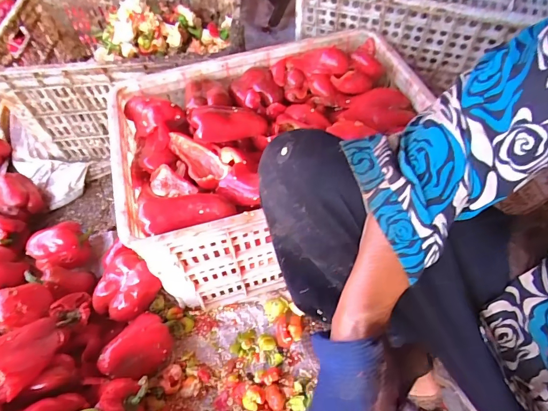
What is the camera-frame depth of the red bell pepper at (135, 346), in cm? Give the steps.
Opposite edges: (102, 374), (161, 318)
Real size across the line of sight ≈ 13.2 cm
Apparent size = sqrt((161 - 102)^2 + (374 - 318)^2) = 81 px
Focal length ≈ 380 px
Distance = focal length * real size / apparent size = 380 * 13.2 / 81 = 61.9 cm
